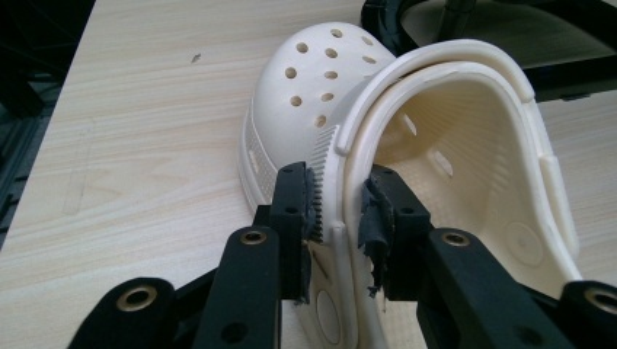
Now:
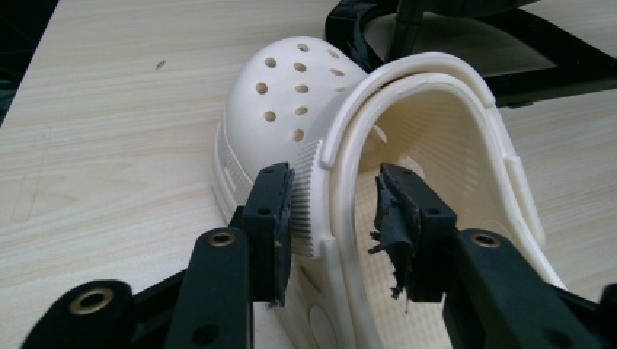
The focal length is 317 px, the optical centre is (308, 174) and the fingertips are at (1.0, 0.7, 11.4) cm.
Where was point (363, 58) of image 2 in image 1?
[396, 46]
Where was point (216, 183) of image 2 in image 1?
[243, 171]
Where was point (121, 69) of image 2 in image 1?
[158, 63]
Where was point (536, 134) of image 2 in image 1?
[594, 129]
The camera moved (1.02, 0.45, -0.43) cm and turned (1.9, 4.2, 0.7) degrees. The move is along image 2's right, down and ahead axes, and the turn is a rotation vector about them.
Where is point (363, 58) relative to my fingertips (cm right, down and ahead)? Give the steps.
Same point in image 1: (396, 46)
Lens distortion: small
With the camera's turn undone = (396, 46) rotated by (-1.9, -4.2, -0.7) degrees = (369, 59)
Shift in x = 369 - 363 = 6 px, too small to triangulate
Depth by eye ≈ 29.1 cm
Right of the camera = (x - centre x) * depth / focal length = (363 - 308) * 29.1 / 317 = 5.0 cm
Down from the camera = (y - centre y) * depth / focal length = (58 - 174) * 29.1 / 317 = -10.6 cm
From the fingertips = (right, down, depth) - fingertips = (5.0, -10.6, 29.1) - (1.0, 0.7, 11.4) = (4.0, -11.3, 17.7) cm
Between the fingers? no
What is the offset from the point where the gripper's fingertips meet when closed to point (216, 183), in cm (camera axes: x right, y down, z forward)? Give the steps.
Same point in image 1: (243, 171)
Lens distortion: small
With the camera's turn undone = (243, 171) rotated by (-1.9, -4.2, -0.7) degrees = (218, 183)
Shift in x = 218 - 216 = 2 px, too small to triangulate
Depth by eye ≈ 18.3 cm
Right of the camera = (x - centre x) * depth / focal length = (216 - 308) * 18.3 / 317 = -5.3 cm
Down from the camera = (y - centre y) * depth / focal length = (183 - 174) * 18.3 / 317 = 0.5 cm
From the fingertips = (right, down, depth) - fingertips = (-5.3, 0.5, 18.3) - (1.0, 0.7, 11.4) = (-6.3, -0.2, 6.9) cm
Between the fingers? no
